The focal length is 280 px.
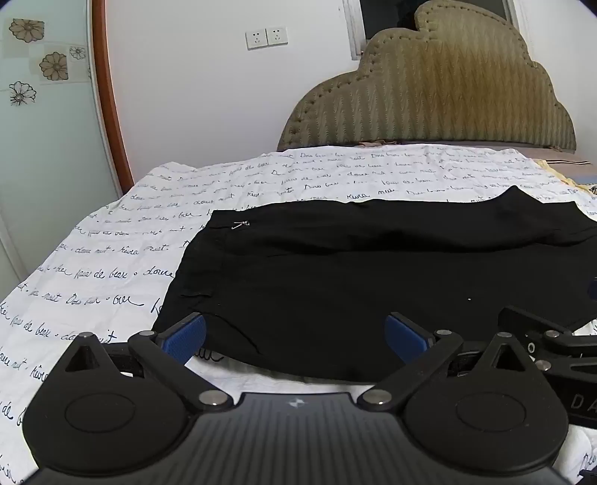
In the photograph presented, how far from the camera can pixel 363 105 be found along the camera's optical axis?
41.17 inches

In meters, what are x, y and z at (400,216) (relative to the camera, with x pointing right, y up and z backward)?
(0.153, 0.049, -0.395)

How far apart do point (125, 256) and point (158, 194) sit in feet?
1.017

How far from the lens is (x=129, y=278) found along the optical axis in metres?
0.336

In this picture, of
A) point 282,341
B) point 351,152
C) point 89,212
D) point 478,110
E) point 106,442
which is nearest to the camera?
point 106,442

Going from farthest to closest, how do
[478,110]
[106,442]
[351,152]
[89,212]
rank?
[478,110] > [89,212] > [351,152] > [106,442]

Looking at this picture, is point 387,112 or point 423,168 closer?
point 423,168

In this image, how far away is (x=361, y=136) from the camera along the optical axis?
1107mm

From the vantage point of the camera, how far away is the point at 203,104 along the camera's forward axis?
1080 mm

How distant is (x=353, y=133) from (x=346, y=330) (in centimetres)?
104.9

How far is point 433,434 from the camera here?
46mm

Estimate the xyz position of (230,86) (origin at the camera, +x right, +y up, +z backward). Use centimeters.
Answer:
(-29.0, 70.3, -104.6)

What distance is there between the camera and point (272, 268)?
1.084ft

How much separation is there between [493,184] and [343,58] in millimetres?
864

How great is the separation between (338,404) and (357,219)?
339mm

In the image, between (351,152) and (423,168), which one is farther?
(351,152)

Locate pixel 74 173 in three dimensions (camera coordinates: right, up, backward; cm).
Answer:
(-89.8, 30.5, -83.3)

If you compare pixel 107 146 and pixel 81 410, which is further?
pixel 107 146

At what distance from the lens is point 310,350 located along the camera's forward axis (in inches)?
8.62

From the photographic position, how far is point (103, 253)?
39.9 cm

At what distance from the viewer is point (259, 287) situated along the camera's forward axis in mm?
303

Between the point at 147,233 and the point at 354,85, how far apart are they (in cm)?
99.2

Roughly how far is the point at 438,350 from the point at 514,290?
9.88 inches
